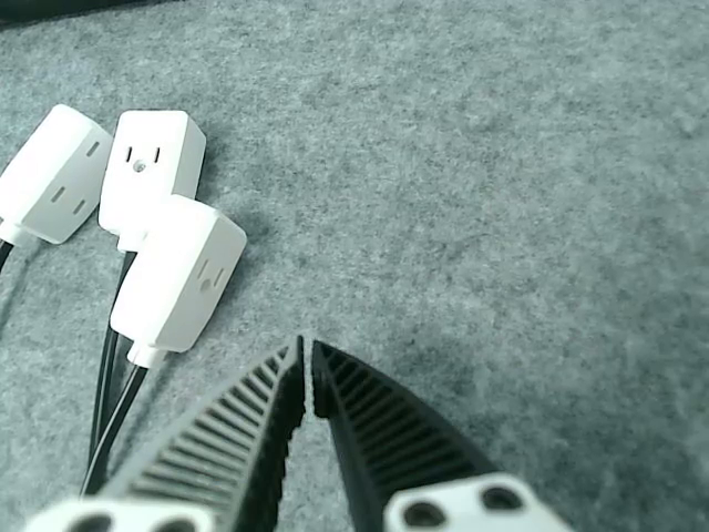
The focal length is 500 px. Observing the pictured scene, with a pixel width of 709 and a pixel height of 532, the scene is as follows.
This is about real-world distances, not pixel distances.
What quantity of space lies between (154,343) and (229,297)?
3.4cm

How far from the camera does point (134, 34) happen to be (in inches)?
9.67

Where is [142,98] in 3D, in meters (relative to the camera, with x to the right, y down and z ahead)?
(-0.096, -0.077, 0.229)

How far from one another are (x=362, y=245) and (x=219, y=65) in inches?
4.49

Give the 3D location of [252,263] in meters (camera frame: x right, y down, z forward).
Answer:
(-0.038, -0.001, 0.190)

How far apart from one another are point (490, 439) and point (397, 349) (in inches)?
1.56

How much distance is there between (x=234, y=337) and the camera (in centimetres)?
18.0

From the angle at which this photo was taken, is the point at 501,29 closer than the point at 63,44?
Yes

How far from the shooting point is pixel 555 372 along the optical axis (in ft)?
0.516

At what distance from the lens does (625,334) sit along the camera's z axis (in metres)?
0.158

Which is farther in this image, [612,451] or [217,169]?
[217,169]

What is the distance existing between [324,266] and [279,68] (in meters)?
0.099

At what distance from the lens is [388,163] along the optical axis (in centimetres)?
19.5

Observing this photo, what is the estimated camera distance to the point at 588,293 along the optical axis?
0.541ft

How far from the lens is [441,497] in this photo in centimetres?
7.4

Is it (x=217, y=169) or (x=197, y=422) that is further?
(x=217, y=169)

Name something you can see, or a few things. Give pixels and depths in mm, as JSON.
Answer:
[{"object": "black lead", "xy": [105, 384], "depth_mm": 176}]

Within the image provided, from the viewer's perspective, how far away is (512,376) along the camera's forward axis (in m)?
0.159
